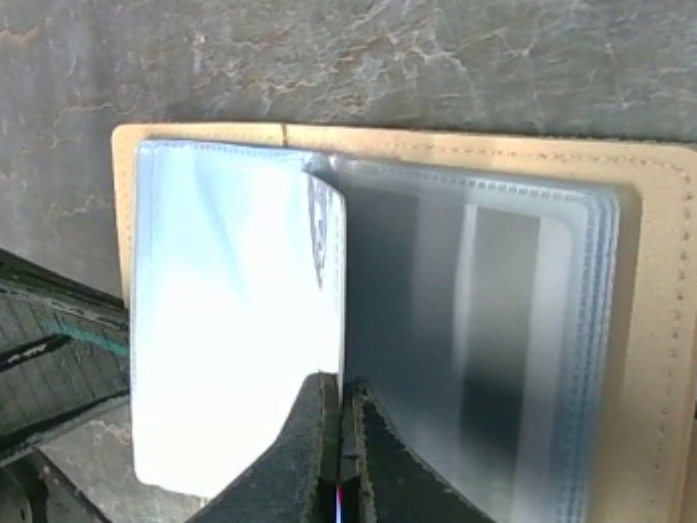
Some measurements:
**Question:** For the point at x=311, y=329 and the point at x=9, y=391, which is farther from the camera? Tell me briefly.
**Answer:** The point at x=9, y=391 sits farther back.

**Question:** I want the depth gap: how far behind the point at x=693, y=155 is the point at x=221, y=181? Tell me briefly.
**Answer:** Something like 74 mm.

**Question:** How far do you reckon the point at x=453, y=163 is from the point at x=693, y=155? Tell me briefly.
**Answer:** Close to 45 mm.

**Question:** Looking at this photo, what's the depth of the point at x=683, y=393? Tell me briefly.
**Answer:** It's about 115 mm away.

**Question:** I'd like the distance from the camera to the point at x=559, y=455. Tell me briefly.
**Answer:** Roughly 128 mm from the viewpoint.

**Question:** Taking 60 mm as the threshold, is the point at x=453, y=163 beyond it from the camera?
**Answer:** yes

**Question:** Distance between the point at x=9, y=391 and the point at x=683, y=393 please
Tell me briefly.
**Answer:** It comes to 168 mm.

